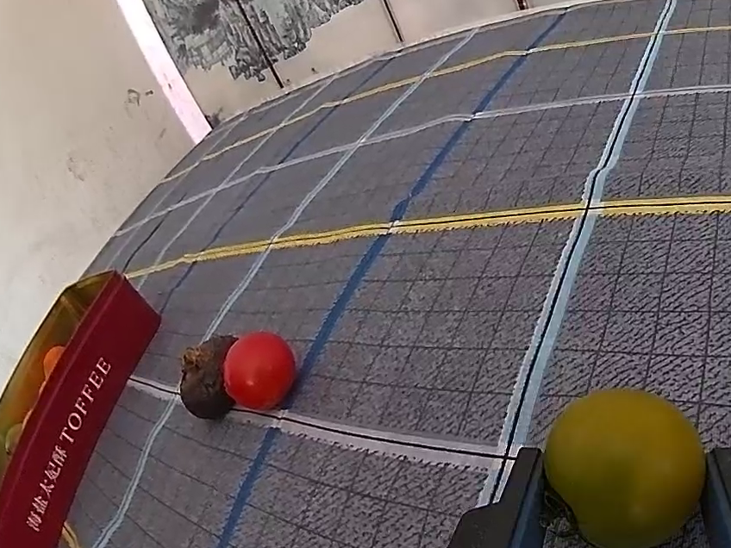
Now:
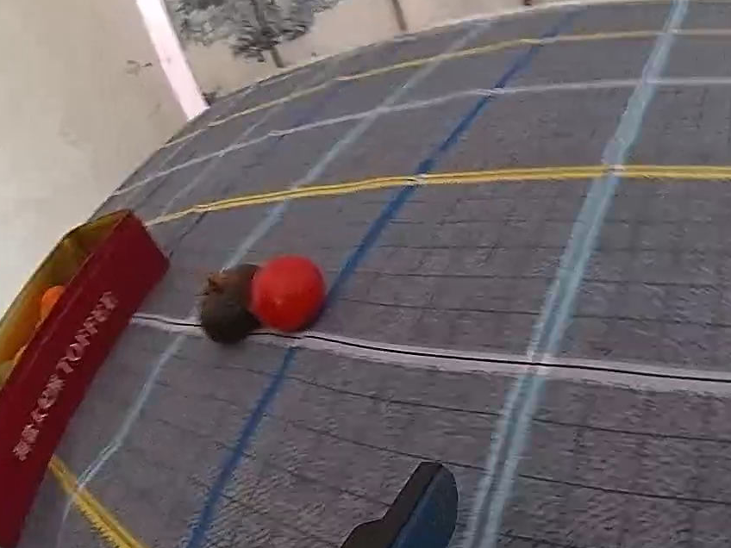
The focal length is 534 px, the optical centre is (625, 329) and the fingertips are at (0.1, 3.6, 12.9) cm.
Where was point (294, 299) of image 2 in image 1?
[265, 379]
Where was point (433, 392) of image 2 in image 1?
[403, 487]
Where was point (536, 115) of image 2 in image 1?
[516, 144]
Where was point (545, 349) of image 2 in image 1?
[515, 438]
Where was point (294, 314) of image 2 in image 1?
[266, 395]
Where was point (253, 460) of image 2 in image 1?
out of view
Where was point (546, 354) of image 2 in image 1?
[516, 445]
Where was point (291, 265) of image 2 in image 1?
[262, 341]
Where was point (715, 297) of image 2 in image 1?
[699, 368]
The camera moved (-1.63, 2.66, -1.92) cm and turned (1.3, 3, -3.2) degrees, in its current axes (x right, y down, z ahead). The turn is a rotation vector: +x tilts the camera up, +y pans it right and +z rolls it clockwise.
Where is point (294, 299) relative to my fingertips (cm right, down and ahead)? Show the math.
In image 1: (265, 379)
Lens distortion: too large to triangulate
Estimated depth ≈ 17.7 cm
Right of the camera ≈ -12.8 cm
Down from the camera ≈ -1.2 cm
From the fingertips = (right, down, depth) - fingertips = (-12.8, -1.2, 17.7) - (0.1, 3.6, 12.9) = (-12.9, -4.8, 4.8) cm
Between the fingers? no
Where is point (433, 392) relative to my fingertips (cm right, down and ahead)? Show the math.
In image 1: (403, 487)
Lens distortion: too large to triangulate
Estimated depth ≈ 15.9 cm
Right of the camera ≈ -6.0 cm
Down from the camera ≈ 2.0 cm
From the fingertips = (right, down, depth) - fingertips = (-6.0, 2.0, 15.9) - (0.1, 3.6, 12.9) = (-6.1, -1.6, 3.0) cm
Between the fingers? no
